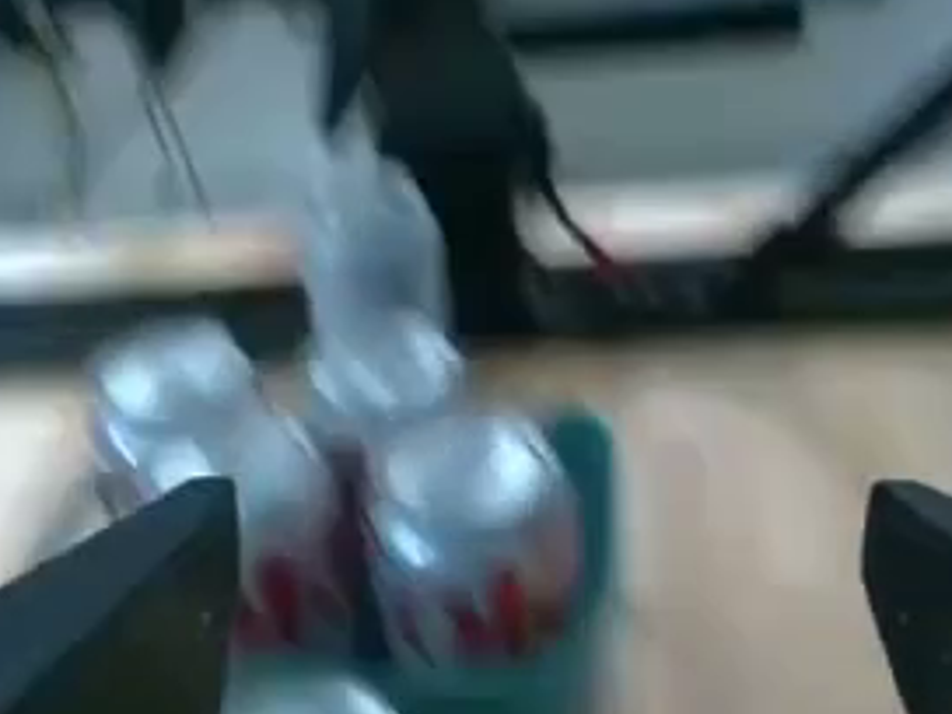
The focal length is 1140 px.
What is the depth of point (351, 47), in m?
0.346
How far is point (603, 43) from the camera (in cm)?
100.7
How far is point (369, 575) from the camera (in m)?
0.372
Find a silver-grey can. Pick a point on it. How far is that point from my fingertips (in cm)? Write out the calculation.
Where the fingertips would meet: pixel (559, 528), depth ≈ 11.0 cm
Silver-grey can: pixel (169, 372), depth ≈ 41.1 cm
Ahead = object depth − fingertip depth = 41.1 − 11.0 = 30.1 cm
Right of the fingertips ≈ -11.3 cm
Down from the fingertips ≈ -0.3 cm
Distance = √(ahead² + right² + down²) = √(30.1² + (-11.3)² + (-0.3)²) = 32.2 cm
